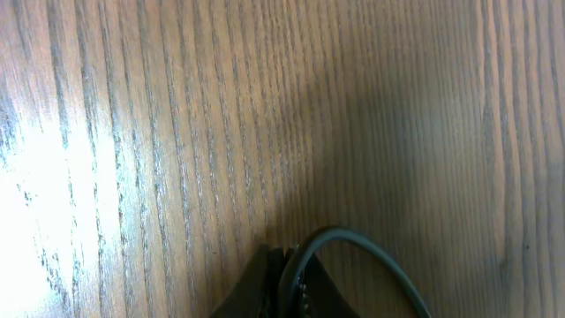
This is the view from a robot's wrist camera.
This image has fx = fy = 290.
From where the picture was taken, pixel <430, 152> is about 13.2 cm away.
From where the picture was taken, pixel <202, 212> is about 10.4 cm away.
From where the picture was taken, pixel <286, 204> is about 11.3 cm away.
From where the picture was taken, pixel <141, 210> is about 9.9 cm away.
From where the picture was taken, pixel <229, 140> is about 10.7 cm away.
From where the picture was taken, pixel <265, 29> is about 11.1 cm away.
